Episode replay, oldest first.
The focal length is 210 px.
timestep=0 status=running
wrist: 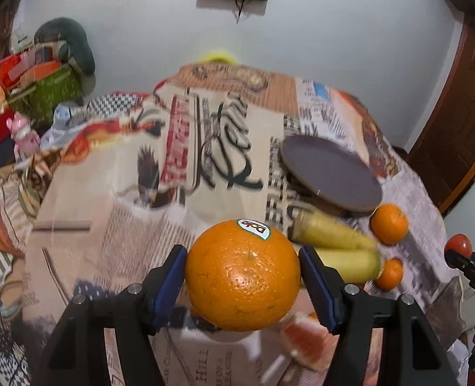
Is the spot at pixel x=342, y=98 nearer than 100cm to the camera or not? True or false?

true

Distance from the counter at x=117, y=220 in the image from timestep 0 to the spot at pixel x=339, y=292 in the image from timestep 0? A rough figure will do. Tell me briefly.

Looks like 23cm.

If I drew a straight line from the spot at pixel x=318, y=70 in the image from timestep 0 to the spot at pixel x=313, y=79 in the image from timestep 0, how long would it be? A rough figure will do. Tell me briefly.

Roughly 8cm in a straight line.

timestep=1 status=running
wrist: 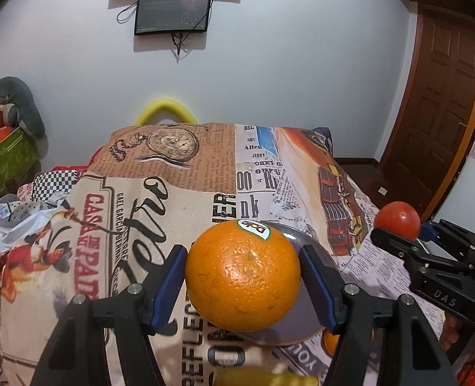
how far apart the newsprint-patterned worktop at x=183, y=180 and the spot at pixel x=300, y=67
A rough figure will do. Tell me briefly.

Approximately 123cm.

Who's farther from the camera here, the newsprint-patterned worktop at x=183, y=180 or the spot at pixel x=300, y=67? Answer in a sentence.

The spot at pixel x=300, y=67 is deeper.

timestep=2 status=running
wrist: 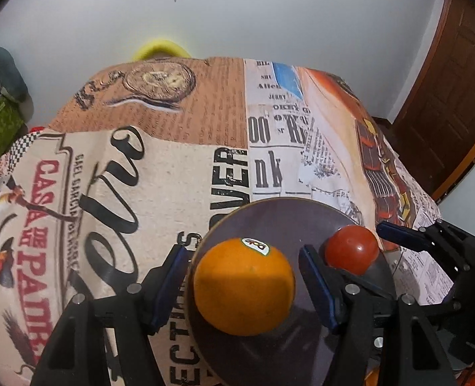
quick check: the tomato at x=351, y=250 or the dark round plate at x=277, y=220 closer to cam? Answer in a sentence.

I'd say the tomato.

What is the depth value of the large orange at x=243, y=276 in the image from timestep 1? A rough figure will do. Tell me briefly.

9cm from the camera.

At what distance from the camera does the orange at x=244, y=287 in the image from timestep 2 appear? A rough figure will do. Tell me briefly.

Roughly 10cm.

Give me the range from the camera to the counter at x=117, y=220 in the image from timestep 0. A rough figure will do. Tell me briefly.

21cm.

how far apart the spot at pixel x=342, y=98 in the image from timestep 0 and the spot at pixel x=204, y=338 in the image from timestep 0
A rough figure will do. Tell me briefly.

About 69cm apart.

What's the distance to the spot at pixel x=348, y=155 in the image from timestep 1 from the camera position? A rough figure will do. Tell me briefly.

Maybe 180cm.

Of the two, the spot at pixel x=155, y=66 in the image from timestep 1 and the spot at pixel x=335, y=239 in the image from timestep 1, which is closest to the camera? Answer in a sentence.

The closer one is the spot at pixel x=335, y=239 in the image from timestep 1.

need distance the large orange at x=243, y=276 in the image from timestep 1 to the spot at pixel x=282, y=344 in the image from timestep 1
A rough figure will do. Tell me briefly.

Around 15cm.

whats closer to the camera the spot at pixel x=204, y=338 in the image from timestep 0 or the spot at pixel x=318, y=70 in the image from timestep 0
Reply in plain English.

The spot at pixel x=204, y=338 in the image from timestep 0, by the look of it.

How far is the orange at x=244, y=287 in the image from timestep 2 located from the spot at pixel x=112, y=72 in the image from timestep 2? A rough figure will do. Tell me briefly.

Straight line: 40cm.

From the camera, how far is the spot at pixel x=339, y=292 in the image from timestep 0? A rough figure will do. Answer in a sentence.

It's about 7cm away.

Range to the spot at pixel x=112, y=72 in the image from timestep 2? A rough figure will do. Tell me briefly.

About 28cm from the camera.

